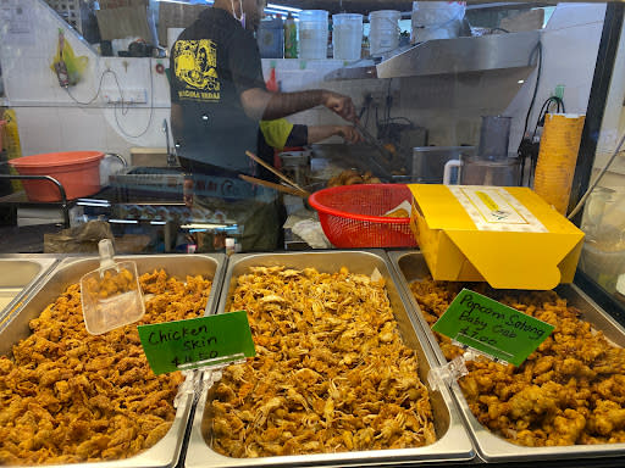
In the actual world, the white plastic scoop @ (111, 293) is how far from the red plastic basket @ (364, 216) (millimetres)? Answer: Close to 564 mm.
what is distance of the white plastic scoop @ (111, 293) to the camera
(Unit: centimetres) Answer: It's roughly 120.2 cm from the lens.
